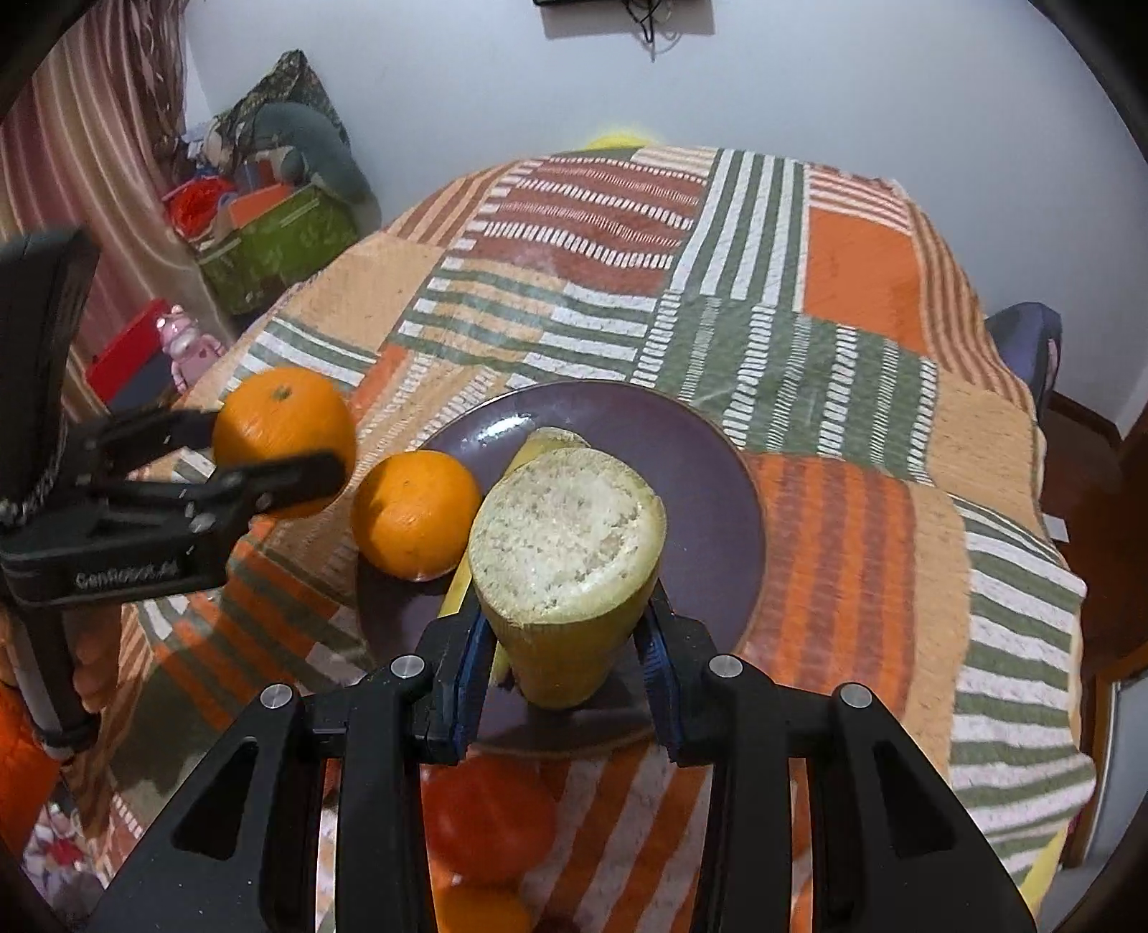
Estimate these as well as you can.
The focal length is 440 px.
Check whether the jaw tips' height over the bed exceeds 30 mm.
Yep.
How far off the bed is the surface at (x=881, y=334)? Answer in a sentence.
It's 18 mm up.
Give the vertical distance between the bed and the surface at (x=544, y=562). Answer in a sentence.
Its height is 104 mm.
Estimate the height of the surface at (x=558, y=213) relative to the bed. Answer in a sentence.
Its height is 68 mm.
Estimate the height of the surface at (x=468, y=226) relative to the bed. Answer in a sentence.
Its height is 69 mm.
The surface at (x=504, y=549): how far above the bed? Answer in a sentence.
It's 104 mm up.
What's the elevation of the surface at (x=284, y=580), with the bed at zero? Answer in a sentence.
Its height is 0 mm.
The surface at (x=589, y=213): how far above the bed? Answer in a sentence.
Its height is 64 mm.
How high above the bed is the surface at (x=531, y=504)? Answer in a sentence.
It's 105 mm up.
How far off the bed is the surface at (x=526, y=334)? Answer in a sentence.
It's 0 mm up.
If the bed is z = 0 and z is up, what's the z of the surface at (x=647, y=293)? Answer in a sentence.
Its height is 18 mm.
